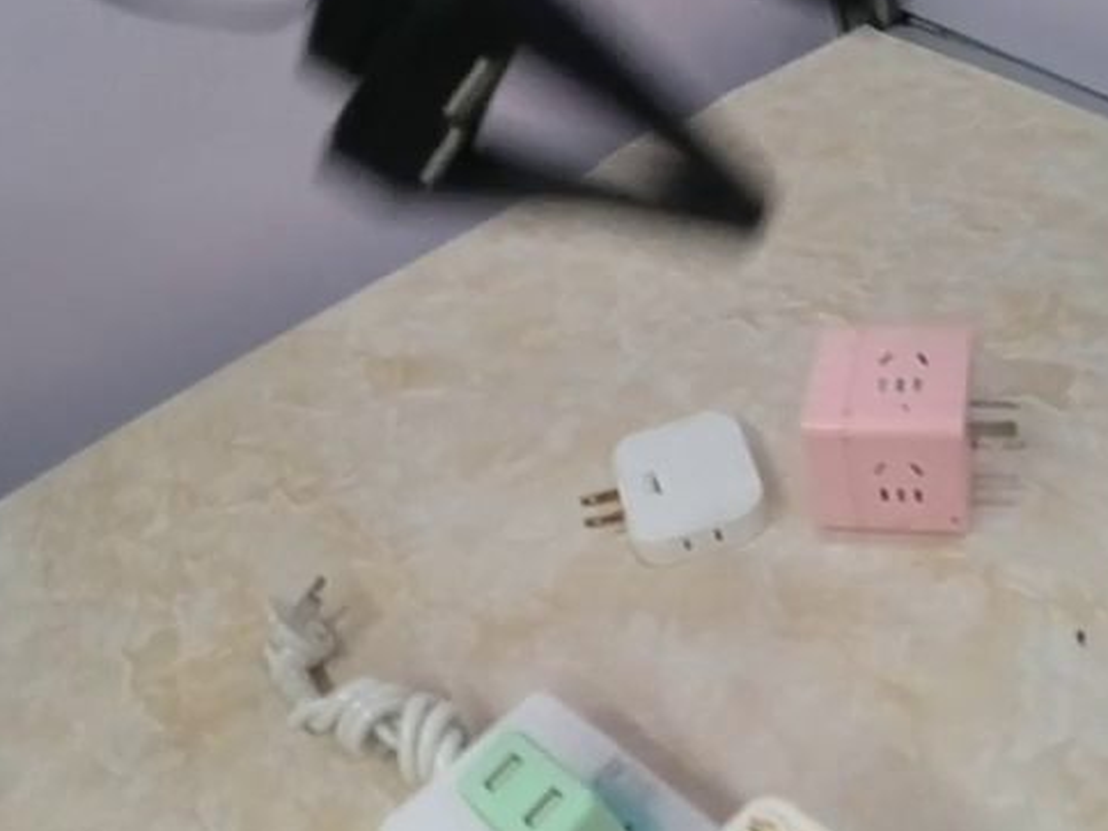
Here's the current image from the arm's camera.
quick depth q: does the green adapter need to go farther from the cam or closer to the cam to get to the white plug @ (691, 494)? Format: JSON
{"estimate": "farther"}

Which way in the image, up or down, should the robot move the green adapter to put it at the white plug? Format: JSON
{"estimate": "up"}

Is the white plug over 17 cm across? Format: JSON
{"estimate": false}

